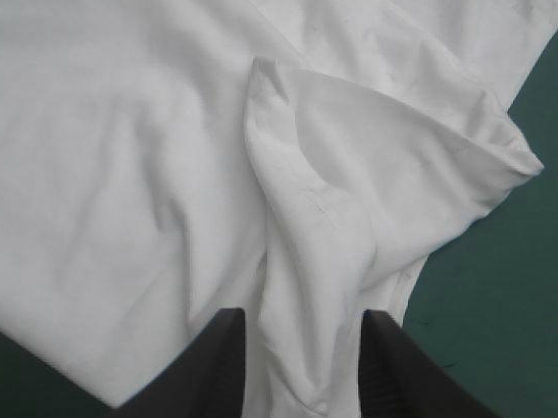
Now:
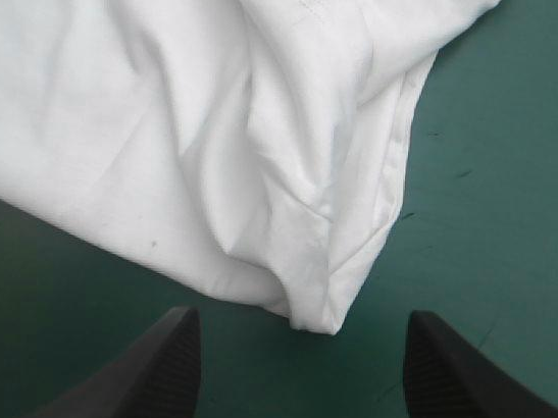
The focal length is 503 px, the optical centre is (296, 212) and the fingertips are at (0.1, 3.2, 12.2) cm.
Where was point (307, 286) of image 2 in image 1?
out of view
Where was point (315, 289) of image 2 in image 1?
out of view
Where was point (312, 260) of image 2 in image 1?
out of view
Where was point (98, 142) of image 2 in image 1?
[114, 293]
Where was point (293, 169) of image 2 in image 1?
[296, 367]
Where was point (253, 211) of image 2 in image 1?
[253, 393]
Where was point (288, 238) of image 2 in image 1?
out of view
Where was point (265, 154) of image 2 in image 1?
[272, 349]
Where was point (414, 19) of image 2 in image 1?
[415, 225]
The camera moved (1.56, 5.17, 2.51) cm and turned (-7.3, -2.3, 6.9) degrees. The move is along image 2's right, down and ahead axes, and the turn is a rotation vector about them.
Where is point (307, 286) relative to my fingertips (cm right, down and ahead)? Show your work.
In image 1: out of view, so can't triangulate
Depth ≈ 19.3 cm
Right of the camera = (x - centre x) · depth / focal length = (307 - 296) · 19.3 / 503 = 0.4 cm
Down from the camera = (y - centre y) · depth / focal length = (286 - 212) · 19.3 / 503 = 2.8 cm
From the fingertips = (right, down, depth) - fingertips = (0.4, 2.8, 19.3) - (0.1, 3.2, 12.2) = (0.3, -0.4, 7.1) cm
Between the fingers? no
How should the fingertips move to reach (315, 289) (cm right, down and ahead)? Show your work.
In image 1: out of view, so can't triangulate
Depth ≈ 19.6 cm
Right of the camera = (x - centre x) · depth / focal length = (315 - 296) · 19.6 / 503 = 0.7 cm
Down from the camera = (y - centre y) · depth / focal length = (289 - 212) · 19.6 / 503 = 3.0 cm
From the fingertips = (right, down, depth) - fingertips = (0.7, 3.0, 19.6) - (0.1, 3.2, 12.2) = (0.6, -0.2, 7.4) cm
Between the fingers? no
